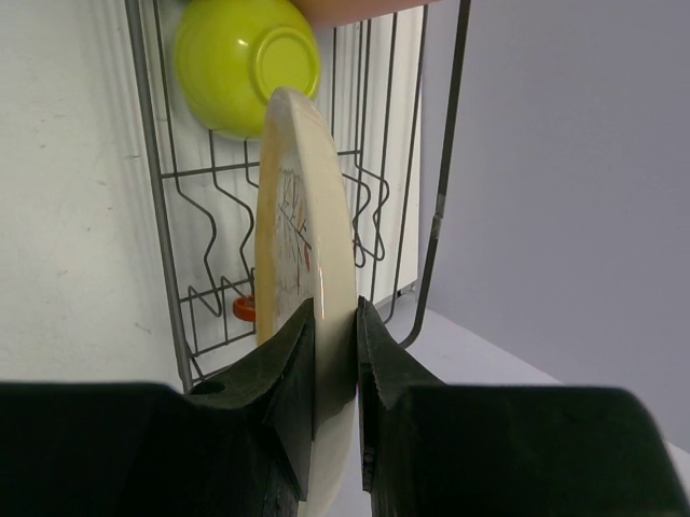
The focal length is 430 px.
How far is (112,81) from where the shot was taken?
29.3cm

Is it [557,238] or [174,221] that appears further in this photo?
[557,238]

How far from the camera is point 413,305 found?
2.101ft

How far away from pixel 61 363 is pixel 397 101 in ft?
1.334

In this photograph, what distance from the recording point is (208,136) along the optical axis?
347 millimetres

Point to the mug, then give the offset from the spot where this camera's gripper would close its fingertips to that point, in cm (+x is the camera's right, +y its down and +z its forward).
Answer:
(246,308), offset (-9.7, 3.1, 25.5)

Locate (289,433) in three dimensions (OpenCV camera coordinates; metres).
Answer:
(-0.012, 0.033, 0.078)

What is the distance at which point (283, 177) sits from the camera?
23.5cm

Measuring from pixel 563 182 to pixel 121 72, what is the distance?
389 millimetres

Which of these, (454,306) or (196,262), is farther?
(454,306)

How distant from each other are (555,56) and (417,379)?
0.392 m

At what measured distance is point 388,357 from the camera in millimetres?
93

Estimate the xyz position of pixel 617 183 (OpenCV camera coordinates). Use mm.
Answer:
(234, -65, 373)

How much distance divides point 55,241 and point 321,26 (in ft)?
0.871

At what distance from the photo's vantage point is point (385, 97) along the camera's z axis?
0.456 metres

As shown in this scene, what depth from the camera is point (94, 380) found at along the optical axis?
375 mm

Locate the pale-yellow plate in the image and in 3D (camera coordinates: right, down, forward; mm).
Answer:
(307, 215), at (-14, -13, 133)

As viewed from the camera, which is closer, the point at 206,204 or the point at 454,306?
the point at 206,204

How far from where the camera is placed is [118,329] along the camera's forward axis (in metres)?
0.359
